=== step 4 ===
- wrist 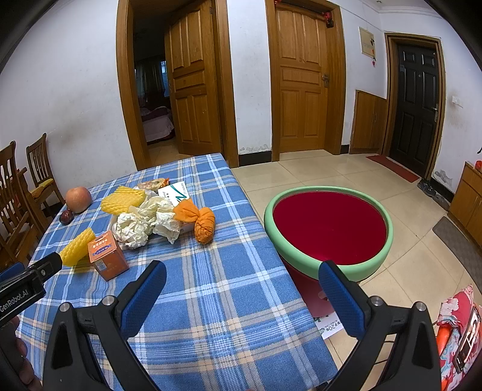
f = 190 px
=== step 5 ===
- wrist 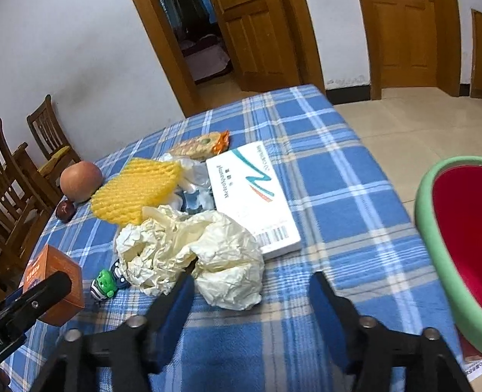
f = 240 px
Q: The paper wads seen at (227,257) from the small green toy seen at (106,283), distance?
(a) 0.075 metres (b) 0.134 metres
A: b
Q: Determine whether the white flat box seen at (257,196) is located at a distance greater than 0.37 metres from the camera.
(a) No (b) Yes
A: a
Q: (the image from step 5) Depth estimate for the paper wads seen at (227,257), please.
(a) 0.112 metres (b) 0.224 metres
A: a
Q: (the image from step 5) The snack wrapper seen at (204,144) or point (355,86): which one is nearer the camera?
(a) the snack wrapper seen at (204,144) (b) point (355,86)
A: a
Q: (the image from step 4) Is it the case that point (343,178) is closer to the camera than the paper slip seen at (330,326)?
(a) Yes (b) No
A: b
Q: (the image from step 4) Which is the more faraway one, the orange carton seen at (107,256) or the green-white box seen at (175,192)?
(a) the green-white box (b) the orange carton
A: a
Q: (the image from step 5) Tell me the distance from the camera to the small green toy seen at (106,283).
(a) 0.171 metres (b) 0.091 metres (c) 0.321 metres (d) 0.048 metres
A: a
